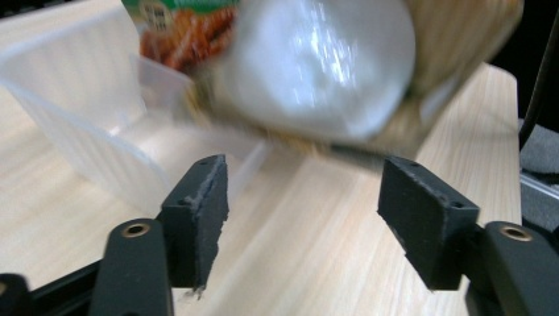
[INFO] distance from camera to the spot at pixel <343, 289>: 193 mm
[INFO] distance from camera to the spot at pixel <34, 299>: 53 mm
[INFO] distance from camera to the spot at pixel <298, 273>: 196 mm
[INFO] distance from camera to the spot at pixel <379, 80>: 147 mm
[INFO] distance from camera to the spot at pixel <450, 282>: 74 mm
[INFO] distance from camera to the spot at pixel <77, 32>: 195 mm
